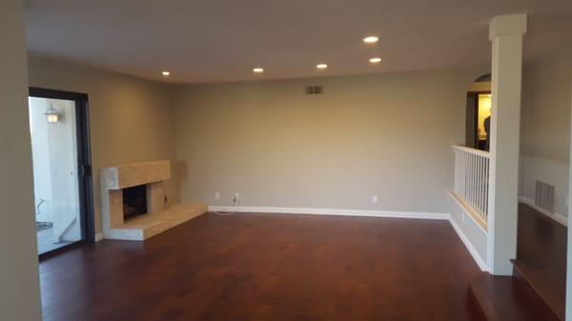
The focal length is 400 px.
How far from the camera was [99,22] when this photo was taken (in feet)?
10.6

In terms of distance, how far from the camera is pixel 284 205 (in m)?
7.11

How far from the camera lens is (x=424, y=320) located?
302 cm

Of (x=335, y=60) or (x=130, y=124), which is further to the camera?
(x=130, y=124)

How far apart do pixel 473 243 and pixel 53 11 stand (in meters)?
4.56

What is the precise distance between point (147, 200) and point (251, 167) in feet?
6.05

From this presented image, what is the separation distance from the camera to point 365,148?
21.8 ft

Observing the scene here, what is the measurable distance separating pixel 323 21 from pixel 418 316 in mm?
2455

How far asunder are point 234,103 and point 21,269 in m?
5.25

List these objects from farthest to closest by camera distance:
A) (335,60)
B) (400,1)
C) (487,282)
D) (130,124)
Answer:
(130,124) > (335,60) > (487,282) > (400,1)

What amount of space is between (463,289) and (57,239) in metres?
4.70

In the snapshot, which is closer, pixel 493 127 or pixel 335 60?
pixel 493 127

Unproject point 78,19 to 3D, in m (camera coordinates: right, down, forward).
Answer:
(-1.61, -1.10, 3.14)

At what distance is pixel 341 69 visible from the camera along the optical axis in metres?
5.87

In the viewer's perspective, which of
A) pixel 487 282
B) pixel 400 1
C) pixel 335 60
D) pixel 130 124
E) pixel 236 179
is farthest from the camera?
pixel 236 179

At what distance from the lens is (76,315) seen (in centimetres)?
320

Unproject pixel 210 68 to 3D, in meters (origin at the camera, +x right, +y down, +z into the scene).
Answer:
(-1.04, -1.27, 5.52)

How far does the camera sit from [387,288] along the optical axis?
3.65m

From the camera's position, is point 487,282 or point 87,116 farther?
point 87,116

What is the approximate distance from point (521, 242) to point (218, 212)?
4.75 meters

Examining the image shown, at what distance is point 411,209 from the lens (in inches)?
257

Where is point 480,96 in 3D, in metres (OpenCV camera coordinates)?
(4.02, -1.32, 8.35)

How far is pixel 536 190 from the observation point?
580 cm
